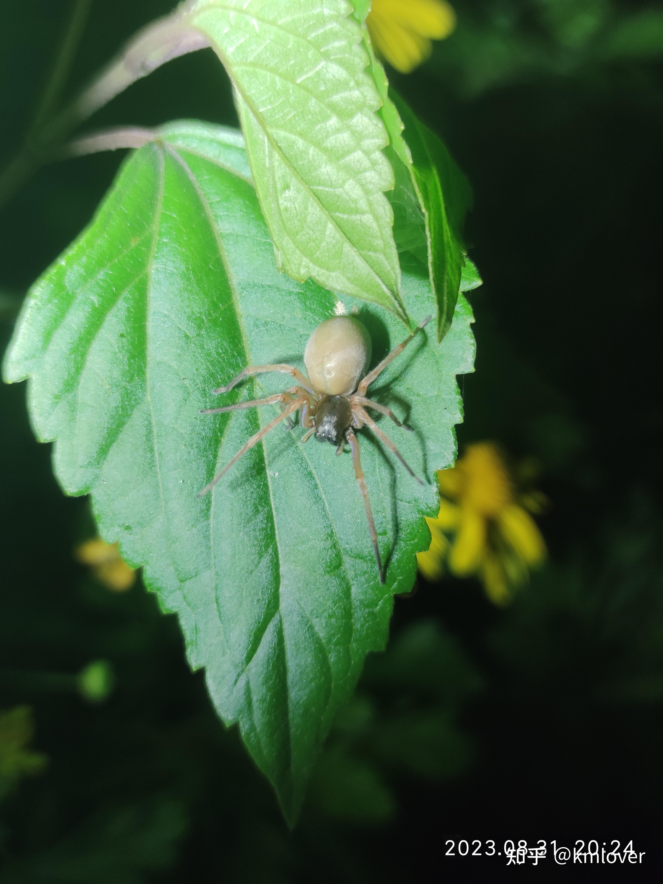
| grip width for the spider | 1 inch |
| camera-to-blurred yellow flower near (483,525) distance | 5 inches |
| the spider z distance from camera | 4 inches |
